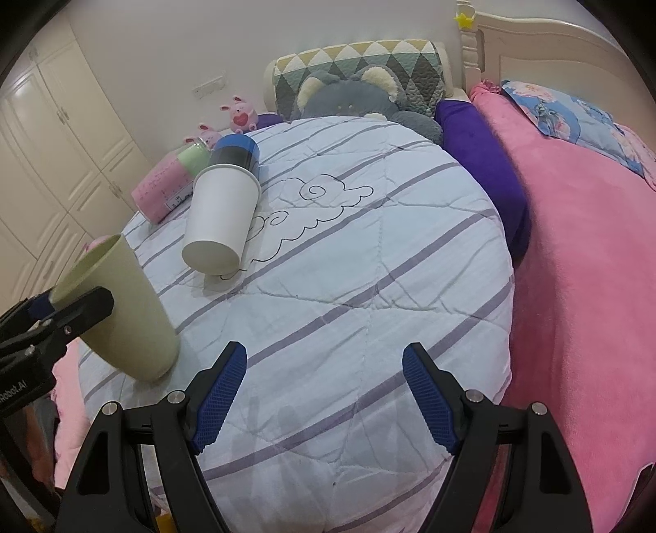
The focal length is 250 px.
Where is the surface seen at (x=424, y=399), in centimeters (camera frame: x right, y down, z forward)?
(4.0, 4.7, 8.6)

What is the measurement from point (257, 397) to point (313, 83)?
3.107 feet

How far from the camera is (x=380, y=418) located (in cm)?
12.0

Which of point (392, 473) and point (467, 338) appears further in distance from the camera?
point (467, 338)

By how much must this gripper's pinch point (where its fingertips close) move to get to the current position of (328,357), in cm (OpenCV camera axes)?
(0.2, 0.9, 1.9)

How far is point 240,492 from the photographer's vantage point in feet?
0.357

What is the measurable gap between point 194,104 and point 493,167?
1.558m

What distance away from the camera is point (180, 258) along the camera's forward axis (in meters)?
0.248

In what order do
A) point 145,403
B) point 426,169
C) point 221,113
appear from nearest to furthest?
point 145,403, point 426,169, point 221,113

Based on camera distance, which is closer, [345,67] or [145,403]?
[145,403]

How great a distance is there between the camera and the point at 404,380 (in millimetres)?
128

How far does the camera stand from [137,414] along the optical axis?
0.062 meters

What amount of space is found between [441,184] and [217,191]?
0.662ft

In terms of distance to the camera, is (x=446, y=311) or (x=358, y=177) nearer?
(x=446, y=311)

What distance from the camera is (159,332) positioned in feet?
0.512

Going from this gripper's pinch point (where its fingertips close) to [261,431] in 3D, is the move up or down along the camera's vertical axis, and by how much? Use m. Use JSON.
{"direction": "down", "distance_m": 0.054}

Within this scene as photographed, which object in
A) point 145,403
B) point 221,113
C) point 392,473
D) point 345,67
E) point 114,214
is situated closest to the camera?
point 392,473

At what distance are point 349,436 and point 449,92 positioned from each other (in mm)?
1015

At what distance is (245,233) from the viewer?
0.213 metres

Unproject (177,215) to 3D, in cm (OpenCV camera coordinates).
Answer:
(-20.4, -9.3, 30.6)

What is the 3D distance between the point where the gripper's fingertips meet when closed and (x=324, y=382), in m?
0.025

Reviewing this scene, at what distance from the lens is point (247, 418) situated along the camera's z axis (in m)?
0.137

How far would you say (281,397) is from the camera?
0.461 feet

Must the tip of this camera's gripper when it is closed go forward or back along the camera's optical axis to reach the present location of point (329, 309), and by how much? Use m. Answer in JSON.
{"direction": "forward", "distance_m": 0.037}

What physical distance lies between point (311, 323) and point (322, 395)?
0.157 ft

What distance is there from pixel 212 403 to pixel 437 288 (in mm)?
142

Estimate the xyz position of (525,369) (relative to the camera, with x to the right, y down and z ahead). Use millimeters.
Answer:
(365, 158, 326)
